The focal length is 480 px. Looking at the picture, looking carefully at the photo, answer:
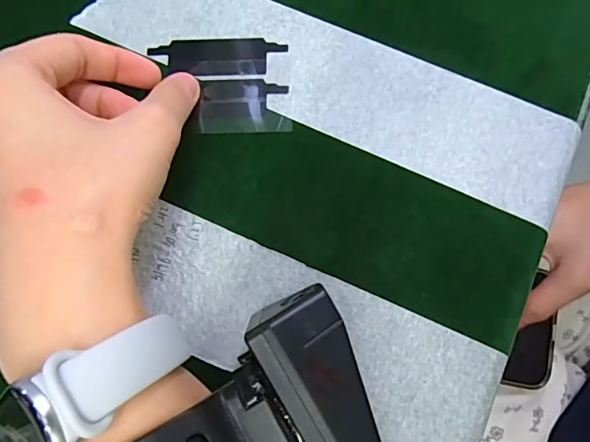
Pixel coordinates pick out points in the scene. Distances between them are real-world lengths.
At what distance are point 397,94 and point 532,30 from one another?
0.233 feet

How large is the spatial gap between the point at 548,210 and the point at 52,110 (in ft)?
0.640

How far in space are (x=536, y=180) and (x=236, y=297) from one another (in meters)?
0.136

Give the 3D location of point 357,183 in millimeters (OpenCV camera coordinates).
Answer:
(27, -16, 206)

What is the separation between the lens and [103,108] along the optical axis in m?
0.203

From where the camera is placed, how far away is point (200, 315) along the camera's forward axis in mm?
194

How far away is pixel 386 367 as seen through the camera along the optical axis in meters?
0.188

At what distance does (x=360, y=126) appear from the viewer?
0.212 metres

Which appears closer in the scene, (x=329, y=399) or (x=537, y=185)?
(x=329, y=399)

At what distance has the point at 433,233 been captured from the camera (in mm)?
201

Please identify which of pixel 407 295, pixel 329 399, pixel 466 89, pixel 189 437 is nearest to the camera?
pixel 189 437

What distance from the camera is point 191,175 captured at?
20.7cm

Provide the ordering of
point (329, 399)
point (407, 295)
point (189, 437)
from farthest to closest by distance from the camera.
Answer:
point (407, 295)
point (329, 399)
point (189, 437)

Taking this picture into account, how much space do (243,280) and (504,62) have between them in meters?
0.152

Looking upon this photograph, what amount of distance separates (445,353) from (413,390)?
1.9 cm

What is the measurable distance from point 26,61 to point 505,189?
0.628ft

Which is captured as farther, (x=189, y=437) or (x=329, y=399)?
(x=329, y=399)

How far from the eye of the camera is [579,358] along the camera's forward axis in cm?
38.7

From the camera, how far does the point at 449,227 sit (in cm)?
20.1

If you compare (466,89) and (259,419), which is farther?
(466,89)

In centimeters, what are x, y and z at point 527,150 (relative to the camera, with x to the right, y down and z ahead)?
(10.0, -3.1, 20.9)

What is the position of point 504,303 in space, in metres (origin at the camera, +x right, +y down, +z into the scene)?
(0.084, 0.033, 0.193)

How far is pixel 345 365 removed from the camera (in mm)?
152
